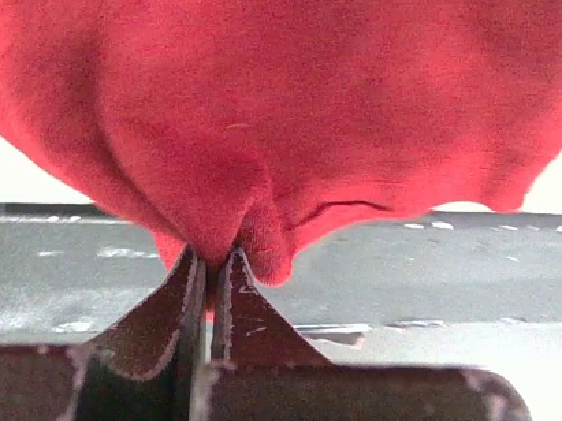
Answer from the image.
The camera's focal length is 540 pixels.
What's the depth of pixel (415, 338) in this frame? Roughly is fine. approx. 0.25 metres
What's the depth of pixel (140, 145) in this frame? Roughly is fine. approx. 0.13 metres
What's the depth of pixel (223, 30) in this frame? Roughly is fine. approx. 0.12 metres
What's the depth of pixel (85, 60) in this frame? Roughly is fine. approx. 0.12 metres
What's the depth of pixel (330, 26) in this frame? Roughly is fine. approx. 0.12 metres
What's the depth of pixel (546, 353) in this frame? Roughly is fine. approx. 0.30 metres
